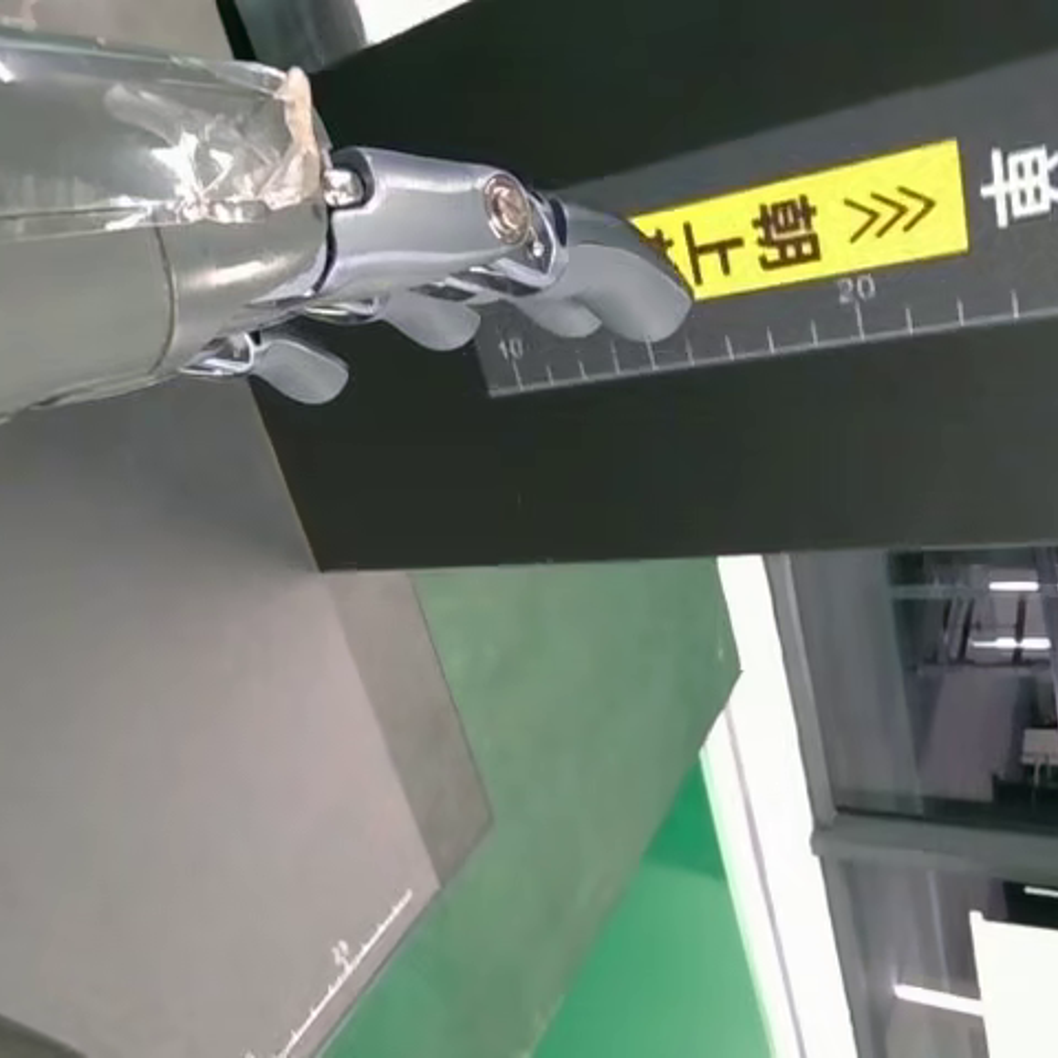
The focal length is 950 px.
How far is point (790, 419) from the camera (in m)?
0.222
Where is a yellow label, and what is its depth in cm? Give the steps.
Pixel: (869, 214)
Edges: (796, 180), (815, 279)
Size in pixels = sqrt((815 - 796)^2 + (279 - 180)^2) = 101 px
Physical size: about 2.1 cm
Depth = focal length * physical size / size in pixels = 950 * 2.1 / 101 = 19.8 cm
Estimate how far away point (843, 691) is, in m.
3.525
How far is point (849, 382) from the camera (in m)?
0.212
